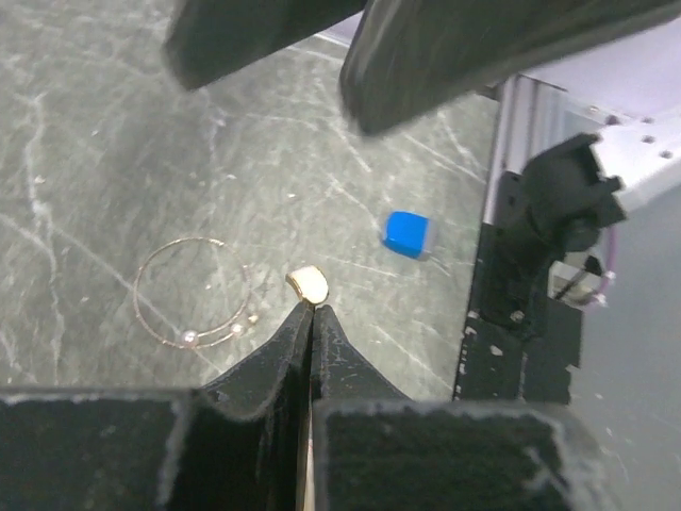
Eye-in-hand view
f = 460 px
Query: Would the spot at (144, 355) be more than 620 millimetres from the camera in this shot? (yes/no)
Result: No.
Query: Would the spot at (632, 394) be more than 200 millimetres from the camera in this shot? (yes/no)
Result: Yes.
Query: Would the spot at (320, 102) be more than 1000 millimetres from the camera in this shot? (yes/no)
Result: No.
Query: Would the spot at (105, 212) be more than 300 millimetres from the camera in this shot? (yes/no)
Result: Yes.
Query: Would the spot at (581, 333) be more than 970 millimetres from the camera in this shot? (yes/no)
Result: No.
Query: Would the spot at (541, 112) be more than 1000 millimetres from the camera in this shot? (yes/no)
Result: No.
